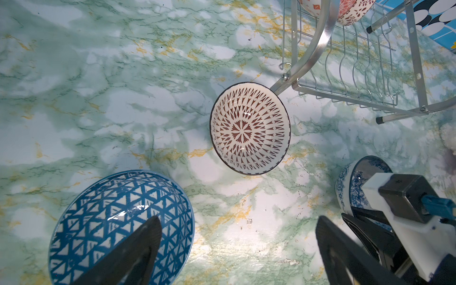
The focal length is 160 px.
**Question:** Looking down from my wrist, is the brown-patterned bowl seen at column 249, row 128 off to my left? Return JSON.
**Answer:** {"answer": false}

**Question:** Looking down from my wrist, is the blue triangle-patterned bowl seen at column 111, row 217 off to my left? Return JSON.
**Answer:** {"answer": true}

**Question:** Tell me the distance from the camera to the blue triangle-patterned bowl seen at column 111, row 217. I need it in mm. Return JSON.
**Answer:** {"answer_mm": 182}

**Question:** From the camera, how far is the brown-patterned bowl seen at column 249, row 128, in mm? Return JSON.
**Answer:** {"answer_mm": 256}

